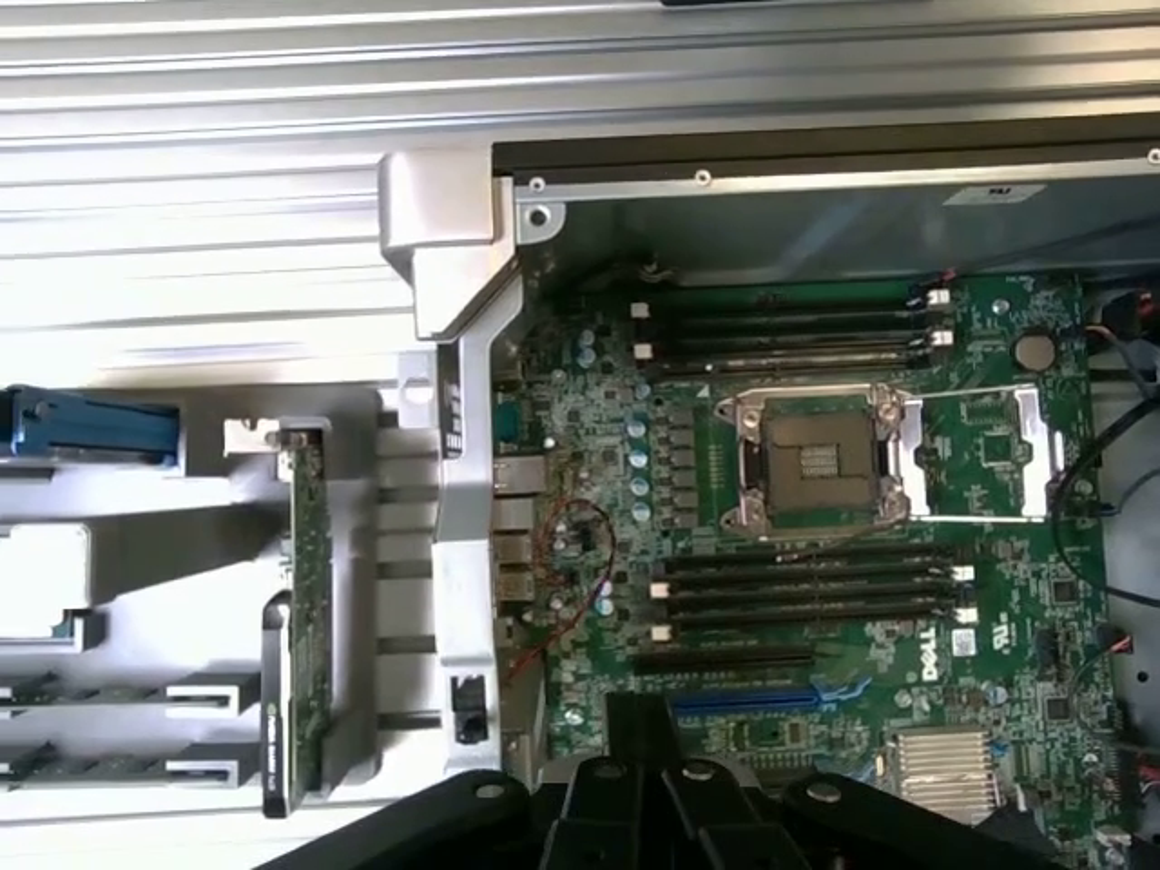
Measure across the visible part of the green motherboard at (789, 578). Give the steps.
Actual size ≈ 27.9 cm
Edge pixels: (517, 586), (1066, 570)
Apparent size = √((1066 − 517)² + (586 − 570)²) = 549 px
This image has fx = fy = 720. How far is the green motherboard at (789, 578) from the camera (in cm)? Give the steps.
Depth = focal length × actual size ÷ apparent size = 720 × 27.9 ÷ 549 = 36.6 cm
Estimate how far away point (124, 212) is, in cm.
39.1
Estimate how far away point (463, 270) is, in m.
0.216
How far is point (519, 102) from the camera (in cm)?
38.7
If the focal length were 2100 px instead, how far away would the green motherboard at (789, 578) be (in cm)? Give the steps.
Depth = focal length × actual size ÷ apparent size = 2100 × 27.9 ÷ 549 = 106.7 cm
